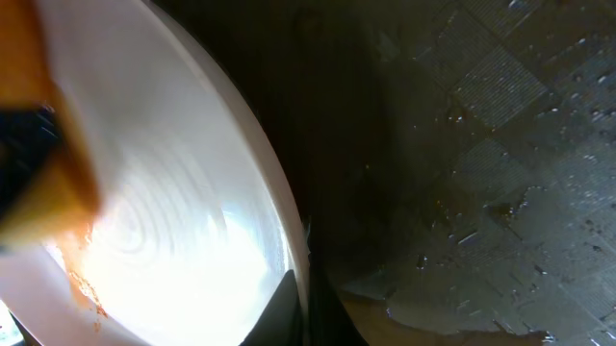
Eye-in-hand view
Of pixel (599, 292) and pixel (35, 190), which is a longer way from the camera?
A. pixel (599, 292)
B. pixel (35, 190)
B
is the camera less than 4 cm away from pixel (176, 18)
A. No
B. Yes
A
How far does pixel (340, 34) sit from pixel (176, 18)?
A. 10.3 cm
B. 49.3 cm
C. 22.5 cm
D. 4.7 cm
D
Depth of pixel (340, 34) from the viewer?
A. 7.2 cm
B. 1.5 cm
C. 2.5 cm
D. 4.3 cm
A
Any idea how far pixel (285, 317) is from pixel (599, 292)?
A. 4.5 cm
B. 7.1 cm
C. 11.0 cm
B
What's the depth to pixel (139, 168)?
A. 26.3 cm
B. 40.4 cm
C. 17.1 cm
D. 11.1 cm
D
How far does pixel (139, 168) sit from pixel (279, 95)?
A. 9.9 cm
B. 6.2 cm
B
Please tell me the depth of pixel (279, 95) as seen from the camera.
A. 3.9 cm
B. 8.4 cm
B
